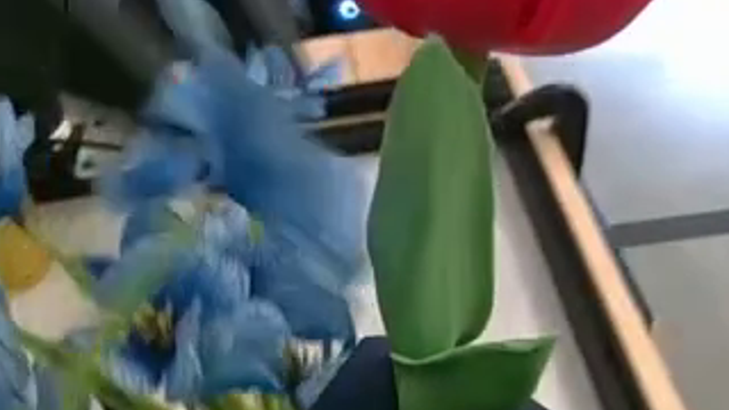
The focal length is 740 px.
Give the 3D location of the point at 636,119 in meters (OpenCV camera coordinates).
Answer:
(0.676, -0.210, 1.865)

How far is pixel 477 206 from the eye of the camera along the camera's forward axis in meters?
0.086

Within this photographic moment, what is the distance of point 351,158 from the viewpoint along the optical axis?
577 mm

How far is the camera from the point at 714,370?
1324 mm

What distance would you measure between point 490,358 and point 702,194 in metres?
1.740

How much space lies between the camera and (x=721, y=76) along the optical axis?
1957 mm

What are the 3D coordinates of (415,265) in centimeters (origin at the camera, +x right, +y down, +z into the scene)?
(0.6, 0.7, 8.6)

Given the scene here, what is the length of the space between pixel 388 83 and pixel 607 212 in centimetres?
114.9

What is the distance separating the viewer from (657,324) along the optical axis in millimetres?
1407

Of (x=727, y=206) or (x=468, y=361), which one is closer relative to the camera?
(x=468, y=361)

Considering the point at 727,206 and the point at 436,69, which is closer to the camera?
the point at 436,69

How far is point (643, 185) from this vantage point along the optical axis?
1691 mm

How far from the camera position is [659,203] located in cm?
164.2

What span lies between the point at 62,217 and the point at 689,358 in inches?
46.06

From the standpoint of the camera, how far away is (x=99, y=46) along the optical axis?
0.150 metres

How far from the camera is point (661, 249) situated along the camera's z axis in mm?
1547

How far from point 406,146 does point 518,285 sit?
1.304ft

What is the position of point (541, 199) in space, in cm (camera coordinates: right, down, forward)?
(12.3, -0.3, 51.9)

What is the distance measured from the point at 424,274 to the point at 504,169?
0.475m
